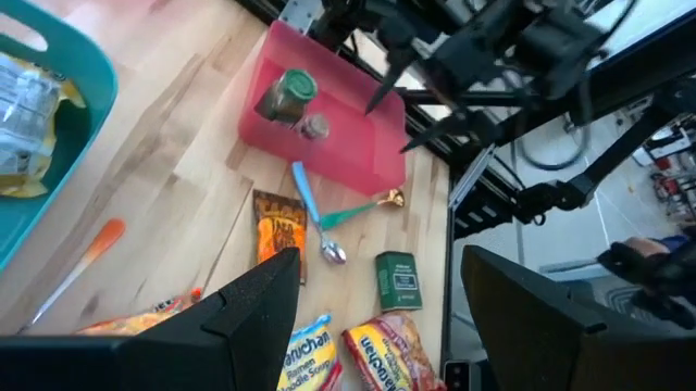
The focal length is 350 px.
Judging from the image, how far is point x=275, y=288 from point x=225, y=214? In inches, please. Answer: My estimate is 14.0 inches.
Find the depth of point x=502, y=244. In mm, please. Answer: Approximately 2394 millimetres.
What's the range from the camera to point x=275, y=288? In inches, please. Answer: Approximately 3.2 inches.
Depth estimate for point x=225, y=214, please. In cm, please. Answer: That's 41.3 centimetres.
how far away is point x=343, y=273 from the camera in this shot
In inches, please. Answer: 19.0 inches, roughly.
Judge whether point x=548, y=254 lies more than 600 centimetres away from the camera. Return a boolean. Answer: False
